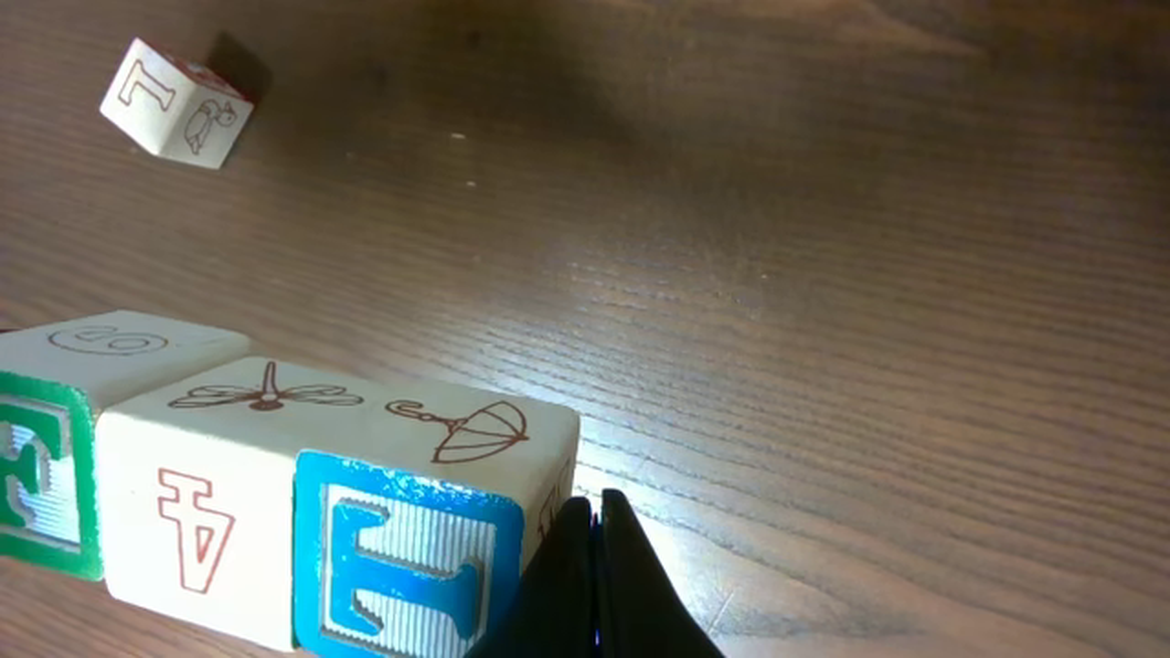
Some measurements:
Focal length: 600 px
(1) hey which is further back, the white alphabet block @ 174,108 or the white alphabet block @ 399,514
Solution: The white alphabet block @ 174,108
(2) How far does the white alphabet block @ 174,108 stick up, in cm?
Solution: 3.0 cm
